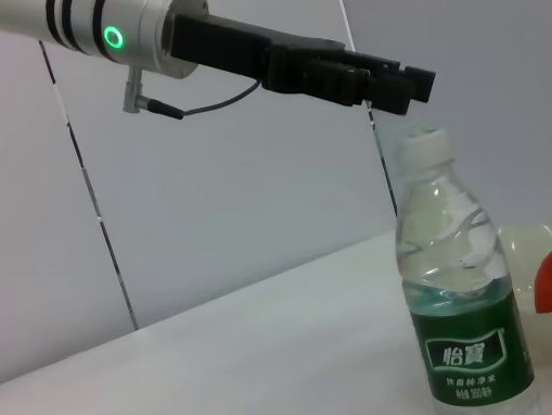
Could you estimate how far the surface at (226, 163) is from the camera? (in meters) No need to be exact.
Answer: About 0.89 meters.
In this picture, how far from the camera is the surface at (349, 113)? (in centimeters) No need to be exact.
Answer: About 95 centimeters.
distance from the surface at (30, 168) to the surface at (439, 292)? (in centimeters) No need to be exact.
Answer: About 61 centimeters.
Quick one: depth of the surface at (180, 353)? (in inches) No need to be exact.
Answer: About 28 inches.
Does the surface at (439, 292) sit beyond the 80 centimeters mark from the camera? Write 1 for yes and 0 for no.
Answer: 0
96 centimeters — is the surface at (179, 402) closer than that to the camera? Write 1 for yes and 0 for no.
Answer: 1
